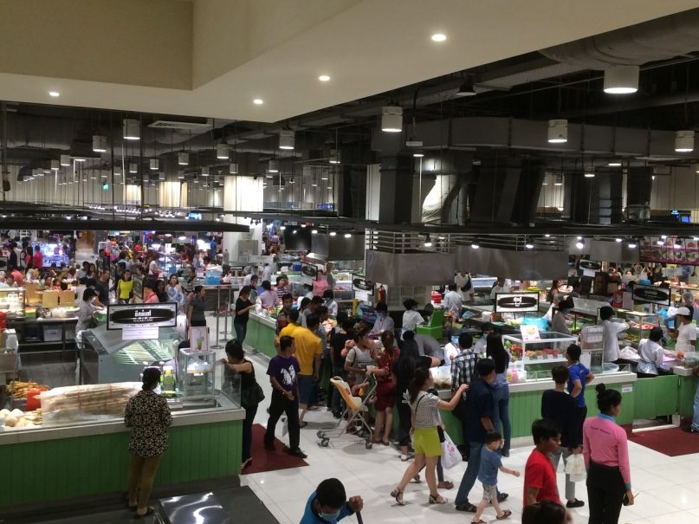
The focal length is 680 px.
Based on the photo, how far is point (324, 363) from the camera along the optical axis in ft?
37.3

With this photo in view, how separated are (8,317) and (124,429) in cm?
763

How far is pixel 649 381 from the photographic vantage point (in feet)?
34.2

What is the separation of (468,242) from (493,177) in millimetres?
1305

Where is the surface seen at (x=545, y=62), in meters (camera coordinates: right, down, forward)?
(1.98, -2.01, 6.86)

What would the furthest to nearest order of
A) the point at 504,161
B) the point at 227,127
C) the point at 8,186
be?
1. the point at 227,127
2. the point at 504,161
3. the point at 8,186

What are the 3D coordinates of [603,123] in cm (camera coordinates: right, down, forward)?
(471, -258, 1264)

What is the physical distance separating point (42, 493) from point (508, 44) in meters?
6.11

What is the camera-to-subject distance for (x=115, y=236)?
33114mm

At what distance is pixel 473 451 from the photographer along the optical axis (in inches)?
283

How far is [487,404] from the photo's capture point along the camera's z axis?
7.12 metres

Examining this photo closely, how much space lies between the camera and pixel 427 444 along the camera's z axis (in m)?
7.28

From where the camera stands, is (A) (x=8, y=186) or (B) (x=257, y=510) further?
(A) (x=8, y=186)

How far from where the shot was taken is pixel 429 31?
2.98 meters

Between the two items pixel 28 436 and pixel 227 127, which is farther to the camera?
pixel 227 127

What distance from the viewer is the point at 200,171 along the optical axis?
2188 cm

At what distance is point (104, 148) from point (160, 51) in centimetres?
742

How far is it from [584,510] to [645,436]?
3.17 metres

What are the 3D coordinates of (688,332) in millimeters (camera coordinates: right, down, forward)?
(5406, 1116, 10979)

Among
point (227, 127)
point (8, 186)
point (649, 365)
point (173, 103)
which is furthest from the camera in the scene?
point (227, 127)

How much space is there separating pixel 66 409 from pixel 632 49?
603 centimetres

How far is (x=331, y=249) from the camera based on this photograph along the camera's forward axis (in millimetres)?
16278
